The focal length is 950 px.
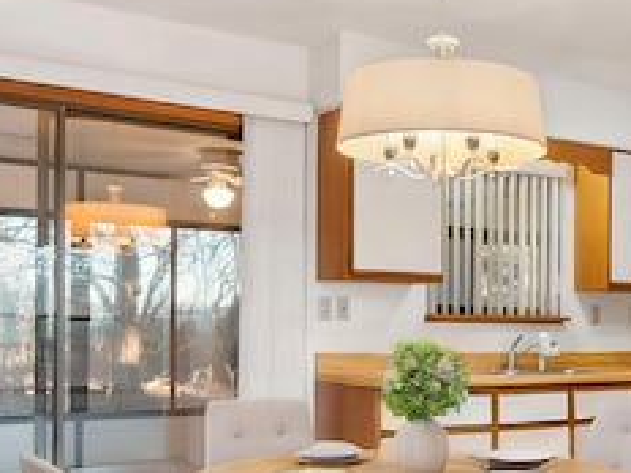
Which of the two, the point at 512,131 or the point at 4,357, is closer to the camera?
the point at 512,131

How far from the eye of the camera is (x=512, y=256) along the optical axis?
502 cm

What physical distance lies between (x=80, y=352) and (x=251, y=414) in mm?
1347

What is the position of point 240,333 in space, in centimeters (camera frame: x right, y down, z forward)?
(-33, 46, 456)

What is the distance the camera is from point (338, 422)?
442 centimetres

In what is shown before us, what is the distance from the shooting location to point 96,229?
14.5 feet

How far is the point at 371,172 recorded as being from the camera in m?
4.45

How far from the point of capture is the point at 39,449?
4.24m

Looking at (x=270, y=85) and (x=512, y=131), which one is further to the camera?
(x=270, y=85)

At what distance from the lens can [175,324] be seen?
4516 mm

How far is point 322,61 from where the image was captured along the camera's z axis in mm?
4674

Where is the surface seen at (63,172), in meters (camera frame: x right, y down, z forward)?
(-1.03, -0.25, 4.37)

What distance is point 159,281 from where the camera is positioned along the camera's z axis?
4504 mm

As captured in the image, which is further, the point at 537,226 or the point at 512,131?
the point at 537,226

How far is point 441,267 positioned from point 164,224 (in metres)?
1.30

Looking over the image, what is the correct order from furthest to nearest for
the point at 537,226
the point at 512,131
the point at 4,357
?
the point at 537,226 > the point at 4,357 > the point at 512,131

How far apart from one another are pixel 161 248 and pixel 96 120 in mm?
607

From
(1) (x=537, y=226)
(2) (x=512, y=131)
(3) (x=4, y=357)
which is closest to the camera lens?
(2) (x=512, y=131)

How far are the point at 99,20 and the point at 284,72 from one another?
84 centimetres

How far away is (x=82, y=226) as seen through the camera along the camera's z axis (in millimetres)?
4391

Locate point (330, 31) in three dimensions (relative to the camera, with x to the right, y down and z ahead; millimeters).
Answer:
(92, -928, 4507)

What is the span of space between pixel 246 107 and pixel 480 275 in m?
1.45

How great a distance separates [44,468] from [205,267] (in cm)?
278
